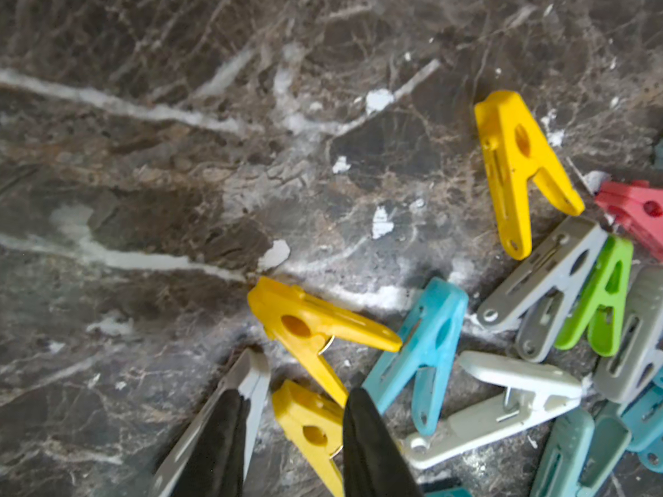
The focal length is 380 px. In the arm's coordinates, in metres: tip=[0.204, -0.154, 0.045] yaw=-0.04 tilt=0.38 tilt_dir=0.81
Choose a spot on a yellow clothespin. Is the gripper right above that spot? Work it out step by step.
Yellow clothespin: pixel (309, 417)
Where the gripper would land: (264, 332)
Error right in the image ~ 0.013 m
Error up in the image ~ -0.025 m
Image right, in the arm's axes = (cos(yaw), sin(yaw)) = (cos(-0.04), sin(-0.04)) = (0.999, -0.040)
Image up, in the arm's axes = (-sin(yaw), cos(yaw)) = (0.040, 0.999)
Move = error right * image right + error up * image up = 0.013 * (0.999, -0.040) + (-0.025) * (0.040, 0.999) = (0.012, -0.025) m
Target = tip + move = (0.204, -0.154) + (0.012, -0.025) = (0.216, -0.179) m
Length of the move = sqrt(0.012**2 + (-0.025)**2) = 0.028 m
Lined up (within 0.02 m)? 0.028 >= 0.02, so no
